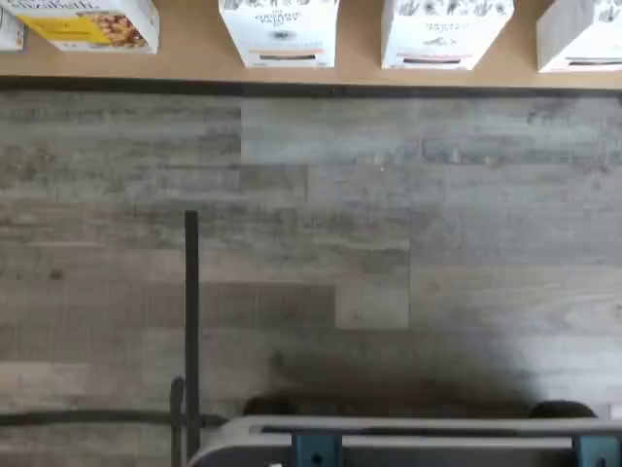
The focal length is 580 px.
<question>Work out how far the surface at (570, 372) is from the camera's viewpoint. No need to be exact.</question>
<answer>33 in</answer>
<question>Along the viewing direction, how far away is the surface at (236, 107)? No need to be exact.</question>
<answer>34 in</answer>
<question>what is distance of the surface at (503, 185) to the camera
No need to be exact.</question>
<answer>33 in</answer>
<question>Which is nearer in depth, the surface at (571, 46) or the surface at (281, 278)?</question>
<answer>the surface at (571, 46)</answer>
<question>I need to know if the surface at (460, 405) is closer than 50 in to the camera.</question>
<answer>yes</answer>
